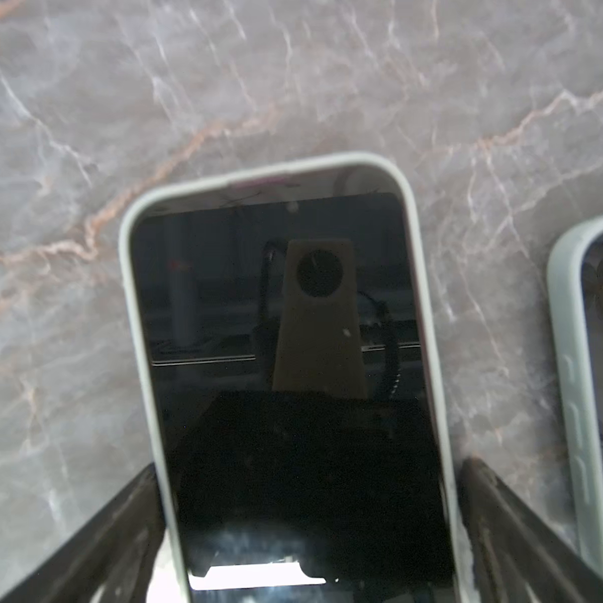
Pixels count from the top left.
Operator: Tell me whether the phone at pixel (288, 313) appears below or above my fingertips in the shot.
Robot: above
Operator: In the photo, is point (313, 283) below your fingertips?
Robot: no
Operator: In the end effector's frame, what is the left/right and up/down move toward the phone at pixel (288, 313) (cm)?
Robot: left 0.5 centimetres / up 4.2 centimetres
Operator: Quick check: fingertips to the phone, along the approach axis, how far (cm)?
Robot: 1.5 centimetres
